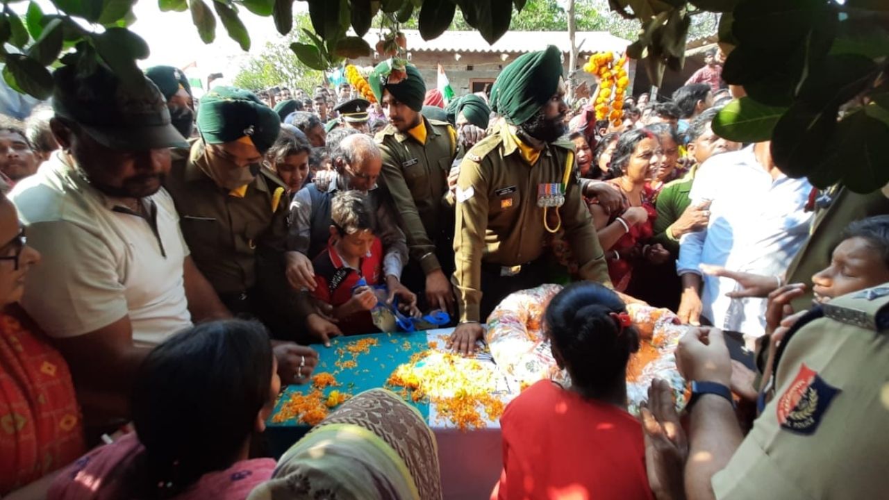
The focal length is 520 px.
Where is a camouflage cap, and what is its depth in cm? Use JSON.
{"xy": [114, 110], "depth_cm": 102.2}
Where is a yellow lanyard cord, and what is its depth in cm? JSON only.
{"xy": [565, 186], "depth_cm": 163.0}
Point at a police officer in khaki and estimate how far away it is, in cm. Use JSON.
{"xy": [518, 198], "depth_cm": 157.8}
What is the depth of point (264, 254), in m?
1.597
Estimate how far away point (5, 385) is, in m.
0.871
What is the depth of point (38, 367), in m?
0.923
